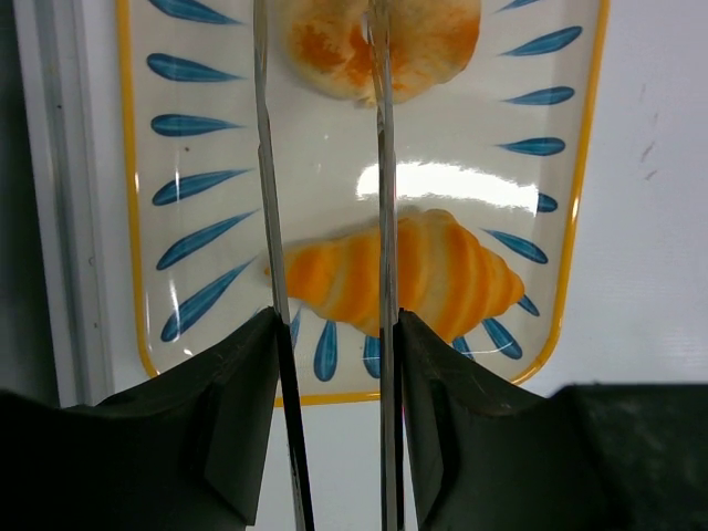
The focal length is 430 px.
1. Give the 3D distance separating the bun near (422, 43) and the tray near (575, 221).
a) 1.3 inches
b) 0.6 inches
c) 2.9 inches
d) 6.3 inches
d)
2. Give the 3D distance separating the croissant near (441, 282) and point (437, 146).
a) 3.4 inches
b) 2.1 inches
a)
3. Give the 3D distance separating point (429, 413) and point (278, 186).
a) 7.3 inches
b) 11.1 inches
a)
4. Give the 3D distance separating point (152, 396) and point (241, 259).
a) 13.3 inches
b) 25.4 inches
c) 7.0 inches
c)
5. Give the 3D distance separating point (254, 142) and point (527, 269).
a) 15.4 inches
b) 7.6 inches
b)
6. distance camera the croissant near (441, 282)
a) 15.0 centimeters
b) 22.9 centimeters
b)
